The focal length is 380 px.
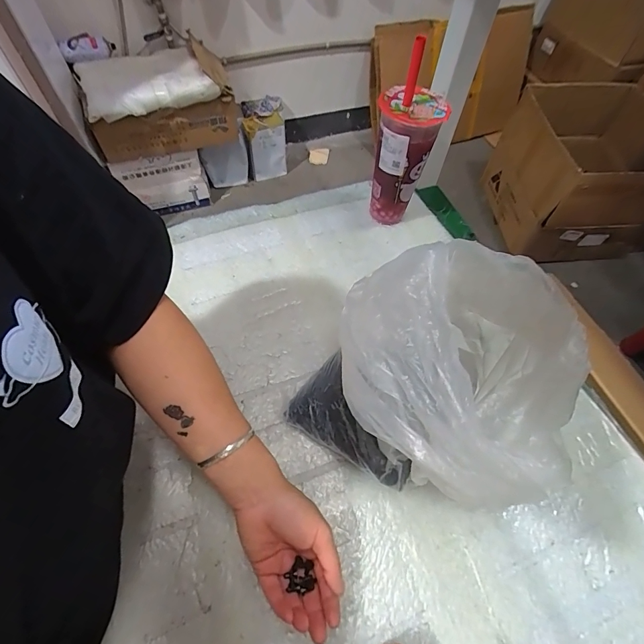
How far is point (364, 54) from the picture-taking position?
162.0cm

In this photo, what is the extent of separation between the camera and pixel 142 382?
32.2 centimetres

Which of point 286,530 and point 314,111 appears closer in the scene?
point 286,530

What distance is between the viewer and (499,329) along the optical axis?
326 mm

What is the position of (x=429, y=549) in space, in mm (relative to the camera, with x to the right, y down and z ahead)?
(109, 230, 383)

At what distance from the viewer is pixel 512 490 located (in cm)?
23.2

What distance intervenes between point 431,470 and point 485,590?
24.1cm

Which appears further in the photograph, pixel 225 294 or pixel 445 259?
pixel 225 294

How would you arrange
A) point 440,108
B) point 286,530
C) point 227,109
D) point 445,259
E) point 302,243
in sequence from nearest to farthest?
point 445,259 → point 286,530 → point 440,108 → point 302,243 → point 227,109

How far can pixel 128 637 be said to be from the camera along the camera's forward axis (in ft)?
1.113

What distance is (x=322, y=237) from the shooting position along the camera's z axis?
0.591 m

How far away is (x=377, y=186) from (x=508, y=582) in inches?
19.88

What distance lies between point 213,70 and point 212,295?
1190 millimetres

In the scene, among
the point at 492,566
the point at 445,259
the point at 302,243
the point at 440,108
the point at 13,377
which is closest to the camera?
the point at 13,377

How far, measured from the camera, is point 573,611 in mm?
361

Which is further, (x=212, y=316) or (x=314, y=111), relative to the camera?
(x=314, y=111)

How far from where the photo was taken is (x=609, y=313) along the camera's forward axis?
1616 mm

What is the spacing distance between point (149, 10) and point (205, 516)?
5.301 ft

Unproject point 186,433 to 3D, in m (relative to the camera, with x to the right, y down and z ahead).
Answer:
(-0.117, 0.097, 0.328)

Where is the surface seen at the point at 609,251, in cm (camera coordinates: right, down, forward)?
(122.3, -30.1, 161.3)

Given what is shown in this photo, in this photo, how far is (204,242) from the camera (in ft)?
1.888

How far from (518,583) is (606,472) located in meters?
0.167

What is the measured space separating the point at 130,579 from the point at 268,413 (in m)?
0.201
